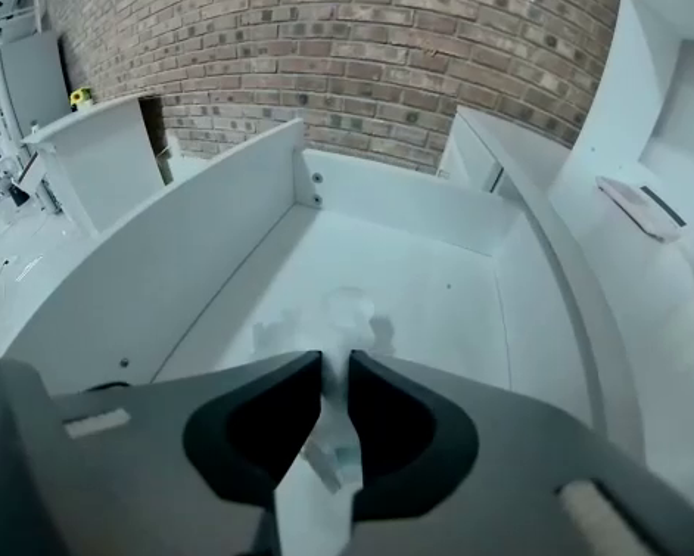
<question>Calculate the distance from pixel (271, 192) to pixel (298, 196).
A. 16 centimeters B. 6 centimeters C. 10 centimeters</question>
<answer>B</answer>
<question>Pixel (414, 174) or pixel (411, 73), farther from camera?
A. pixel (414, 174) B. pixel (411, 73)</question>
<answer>B</answer>
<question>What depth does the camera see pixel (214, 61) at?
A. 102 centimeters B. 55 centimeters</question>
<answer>B</answer>
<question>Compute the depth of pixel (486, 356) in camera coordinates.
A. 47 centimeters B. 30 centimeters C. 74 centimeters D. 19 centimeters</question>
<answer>D</answer>
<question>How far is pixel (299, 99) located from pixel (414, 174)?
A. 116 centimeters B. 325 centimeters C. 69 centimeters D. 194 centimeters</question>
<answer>C</answer>
